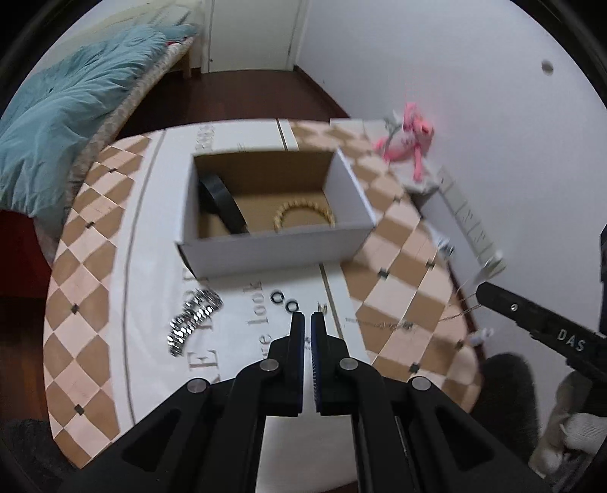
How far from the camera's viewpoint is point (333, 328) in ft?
0.757

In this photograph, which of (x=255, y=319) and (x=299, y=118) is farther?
(x=299, y=118)

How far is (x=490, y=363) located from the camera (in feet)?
0.836

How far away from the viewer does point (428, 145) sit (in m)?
0.769

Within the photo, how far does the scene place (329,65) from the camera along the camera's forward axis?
1.279 m

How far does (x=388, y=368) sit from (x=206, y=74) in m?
2.548

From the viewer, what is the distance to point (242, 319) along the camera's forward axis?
0.217 meters

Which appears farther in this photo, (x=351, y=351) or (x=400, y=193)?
(x=400, y=193)

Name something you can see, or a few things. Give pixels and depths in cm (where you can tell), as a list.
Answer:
- open white box (273,250): 21.1 cm
- silver link bracelet (193,318)
- thin silver necklace (400,324)
- small gold charm (323,309)
- black band (224,202)
- gold bead bracelet (303,212)

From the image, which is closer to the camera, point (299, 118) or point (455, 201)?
point (455, 201)

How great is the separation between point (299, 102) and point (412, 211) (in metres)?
1.526

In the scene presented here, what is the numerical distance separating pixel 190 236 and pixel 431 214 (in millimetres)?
923

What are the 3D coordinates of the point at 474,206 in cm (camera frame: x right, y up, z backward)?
(59.1, 18.1, -64.4)

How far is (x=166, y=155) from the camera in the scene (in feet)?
1.014

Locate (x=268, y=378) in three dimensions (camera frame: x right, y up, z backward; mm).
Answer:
(-11, -37, -65)

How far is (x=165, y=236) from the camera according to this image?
242 millimetres

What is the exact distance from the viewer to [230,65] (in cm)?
161.6

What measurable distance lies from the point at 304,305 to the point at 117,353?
209 millimetres
